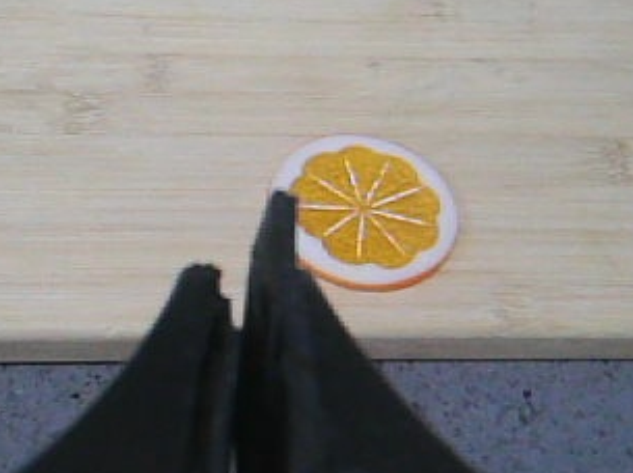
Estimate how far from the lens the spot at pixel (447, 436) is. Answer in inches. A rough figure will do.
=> 12
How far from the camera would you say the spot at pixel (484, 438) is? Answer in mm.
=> 295
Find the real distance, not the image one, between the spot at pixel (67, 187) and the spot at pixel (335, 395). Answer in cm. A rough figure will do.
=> 23
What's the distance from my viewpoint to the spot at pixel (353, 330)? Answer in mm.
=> 291
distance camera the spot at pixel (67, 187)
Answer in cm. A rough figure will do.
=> 31
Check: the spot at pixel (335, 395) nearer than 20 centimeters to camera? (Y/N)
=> Y.
